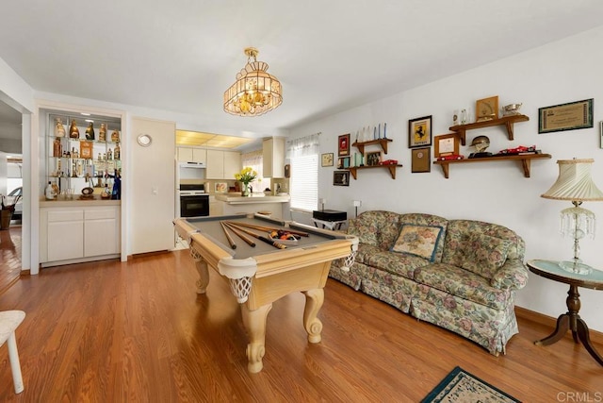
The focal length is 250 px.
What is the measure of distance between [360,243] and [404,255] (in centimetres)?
63

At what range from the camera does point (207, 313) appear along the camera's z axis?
2410 millimetres

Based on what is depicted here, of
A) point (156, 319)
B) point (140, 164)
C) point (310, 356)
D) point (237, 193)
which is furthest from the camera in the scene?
point (237, 193)

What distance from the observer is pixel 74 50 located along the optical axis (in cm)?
238

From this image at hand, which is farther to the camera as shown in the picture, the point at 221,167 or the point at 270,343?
the point at 221,167

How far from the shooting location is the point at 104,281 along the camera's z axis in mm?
3139

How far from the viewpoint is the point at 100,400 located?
1.42 m

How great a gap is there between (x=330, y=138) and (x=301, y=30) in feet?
8.31

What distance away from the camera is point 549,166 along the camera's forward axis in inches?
88.6

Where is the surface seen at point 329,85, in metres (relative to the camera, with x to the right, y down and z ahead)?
(0.35, -1.46, 3.17)

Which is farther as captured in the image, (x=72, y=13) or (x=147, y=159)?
(x=147, y=159)

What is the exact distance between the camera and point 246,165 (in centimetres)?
730

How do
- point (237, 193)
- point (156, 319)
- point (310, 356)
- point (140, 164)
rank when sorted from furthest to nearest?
point (237, 193), point (140, 164), point (156, 319), point (310, 356)

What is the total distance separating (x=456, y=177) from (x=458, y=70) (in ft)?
3.83

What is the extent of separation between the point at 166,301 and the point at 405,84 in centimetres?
372

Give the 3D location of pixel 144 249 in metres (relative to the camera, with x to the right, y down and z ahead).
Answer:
(-2.64, 0.81, 4.25)

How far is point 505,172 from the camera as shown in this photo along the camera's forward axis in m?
2.50

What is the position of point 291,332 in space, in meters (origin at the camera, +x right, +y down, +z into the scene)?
(-0.08, 1.11, 2.14)

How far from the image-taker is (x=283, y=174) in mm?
5734

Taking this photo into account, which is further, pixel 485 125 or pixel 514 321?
pixel 485 125

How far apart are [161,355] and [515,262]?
9.38 feet

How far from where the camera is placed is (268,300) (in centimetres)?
170

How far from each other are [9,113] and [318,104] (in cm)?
527
